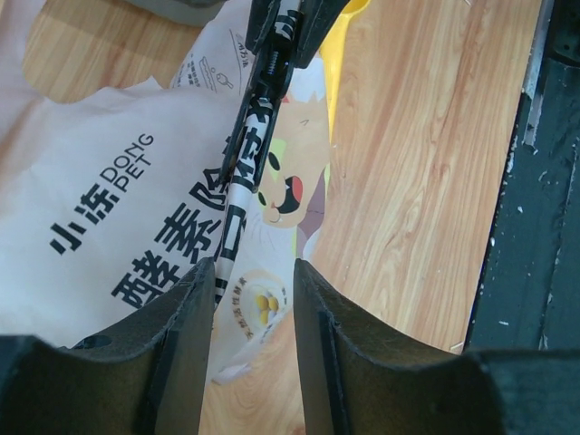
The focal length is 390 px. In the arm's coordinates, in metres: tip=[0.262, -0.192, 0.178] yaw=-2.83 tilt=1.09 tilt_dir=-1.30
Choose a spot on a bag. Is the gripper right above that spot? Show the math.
Bag: at (56, 219)
Going straight down, the gripper lands at: (246, 274)
Gap right in the picture ~ -0.079 m
Gap up in the picture ~ 0.018 m
Picture right, in the arm's axes = (cos(yaw), sin(yaw)) = (cos(-2.83), sin(-2.83)) = (-0.952, -0.307)
Picture up, in the arm's axes = (-sin(yaw), cos(yaw)) = (0.307, -0.952)
Move = gap right * picture right + gap up * picture up = -0.079 * (-0.952, -0.307) + 0.018 * (0.307, -0.952) = (0.081, 0.007) m
Target = tip + move = (0.262, -0.192) + (0.081, 0.007) = (0.343, -0.185) m
Length of the move = sqrt(0.081**2 + 0.007**2) = 0.081 m
Lined up (within 0.02 m)? 0.081 >= 0.02, so no
